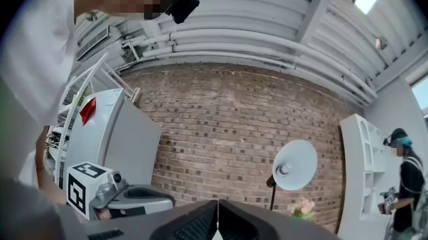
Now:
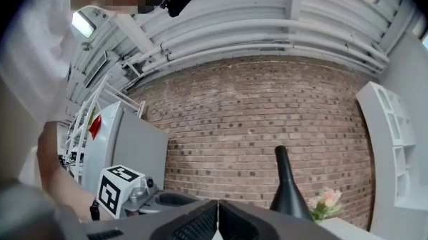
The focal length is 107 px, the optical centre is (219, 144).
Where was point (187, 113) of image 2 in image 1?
[183, 110]
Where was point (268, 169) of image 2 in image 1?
[254, 176]
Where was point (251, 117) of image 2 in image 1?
[246, 126]
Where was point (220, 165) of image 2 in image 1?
[211, 166]
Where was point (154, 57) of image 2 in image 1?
[158, 44]
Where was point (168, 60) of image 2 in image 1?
[173, 51]
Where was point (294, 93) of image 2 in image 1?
[286, 111]
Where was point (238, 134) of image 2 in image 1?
[232, 140]
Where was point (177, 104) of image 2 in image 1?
[174, 98]
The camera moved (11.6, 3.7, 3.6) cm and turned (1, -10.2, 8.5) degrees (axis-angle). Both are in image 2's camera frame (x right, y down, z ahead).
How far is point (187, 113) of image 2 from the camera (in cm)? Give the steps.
In image 1: (183, 110)
Lens distortion: small
Corrected for the turn = (183, 110) rotated by (-1, 10.2, -8.5) degrees = (199, 118)
Disparity in x = 199 − 187 = 12 px
Pixels from centre = 199 − 219 = -20 px
Depth = (focal length × move right − pixels from centre × move ahead) ÷ disparity = (107 × 11.6 − (-20) × 3.6) ÷ 12 = (1241.2 − (-72)) ÷ 12 = 1313.2 ÷ 12 = 109.4 cm
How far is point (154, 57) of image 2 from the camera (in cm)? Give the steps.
In image 1: (158, 44)
Lens distortion: too large to triangulate
Depth ≈ 118.0 cm
